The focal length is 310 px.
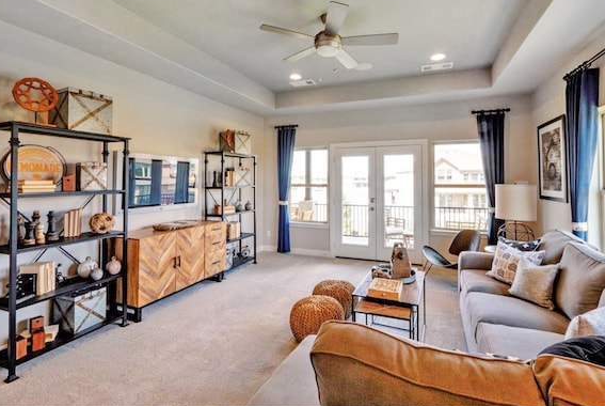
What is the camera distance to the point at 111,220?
10.1ft

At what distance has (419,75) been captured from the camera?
444cm

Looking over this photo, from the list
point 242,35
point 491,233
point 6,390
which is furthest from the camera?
point 491,233

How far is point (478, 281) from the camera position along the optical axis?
8.99 ft

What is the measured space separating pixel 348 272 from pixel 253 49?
3.37m

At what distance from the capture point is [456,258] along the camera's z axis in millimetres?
4853

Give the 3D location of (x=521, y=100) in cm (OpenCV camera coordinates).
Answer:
(326, -152, 443)

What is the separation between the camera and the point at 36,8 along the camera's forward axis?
2.32 metres

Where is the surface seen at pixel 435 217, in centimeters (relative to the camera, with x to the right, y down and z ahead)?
(223, 24, 508)

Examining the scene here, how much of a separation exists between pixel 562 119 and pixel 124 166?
15.5ft

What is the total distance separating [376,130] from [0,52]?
465 cm

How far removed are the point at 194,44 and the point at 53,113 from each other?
160 centimetres

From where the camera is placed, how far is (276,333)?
2.89 meters

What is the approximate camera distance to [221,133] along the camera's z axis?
192 inches

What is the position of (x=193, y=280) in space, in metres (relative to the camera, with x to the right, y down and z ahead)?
(-1.32, 0.94, 3.85)

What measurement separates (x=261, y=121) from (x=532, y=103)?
178 inches

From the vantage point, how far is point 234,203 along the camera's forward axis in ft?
17.5

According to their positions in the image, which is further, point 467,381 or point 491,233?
point 491,233

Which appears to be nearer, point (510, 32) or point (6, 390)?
point (6, 390)

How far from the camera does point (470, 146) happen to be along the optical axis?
191 inches

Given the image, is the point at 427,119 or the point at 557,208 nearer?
the point at 557,208

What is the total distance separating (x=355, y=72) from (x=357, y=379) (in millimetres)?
4273

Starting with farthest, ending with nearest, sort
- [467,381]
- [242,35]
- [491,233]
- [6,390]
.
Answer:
[491,233]
[242,35]
[6,390]
[467,381]
